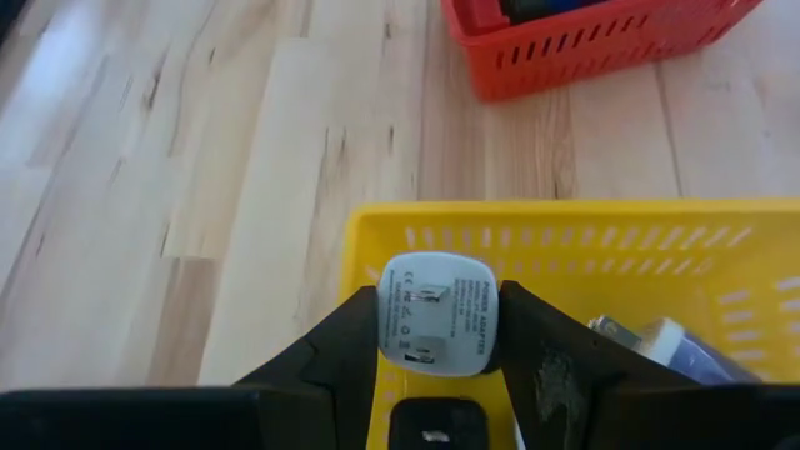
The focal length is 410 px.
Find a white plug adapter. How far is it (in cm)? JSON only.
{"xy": [438, 286], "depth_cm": 9.7}
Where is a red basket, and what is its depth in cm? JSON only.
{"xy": [529, 56], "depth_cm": 18.1}
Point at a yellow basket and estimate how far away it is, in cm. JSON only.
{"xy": [643, 261], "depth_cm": 15.3}
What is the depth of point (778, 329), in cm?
13.7
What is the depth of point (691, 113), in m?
0.20
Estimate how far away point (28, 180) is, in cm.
24.9
